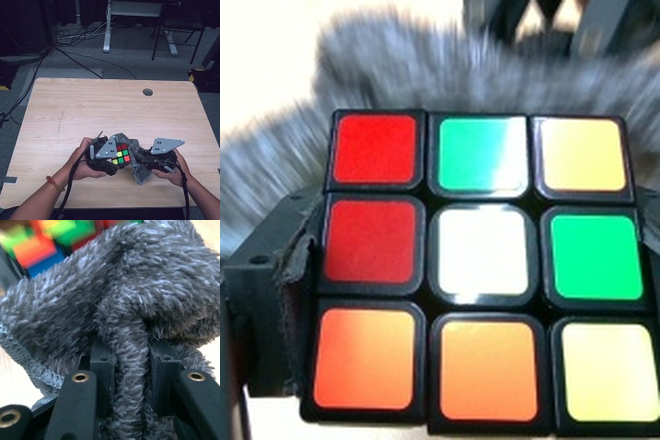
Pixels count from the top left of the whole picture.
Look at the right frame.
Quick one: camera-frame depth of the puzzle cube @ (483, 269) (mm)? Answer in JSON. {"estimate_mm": 88}
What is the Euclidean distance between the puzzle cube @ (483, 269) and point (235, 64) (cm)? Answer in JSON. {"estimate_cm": 38.0}
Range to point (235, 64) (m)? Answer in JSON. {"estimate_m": 0.389}
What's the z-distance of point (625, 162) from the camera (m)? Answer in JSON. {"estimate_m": 0.097}
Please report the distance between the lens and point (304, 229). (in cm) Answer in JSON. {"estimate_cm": 8.7}
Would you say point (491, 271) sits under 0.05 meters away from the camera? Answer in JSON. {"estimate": false}
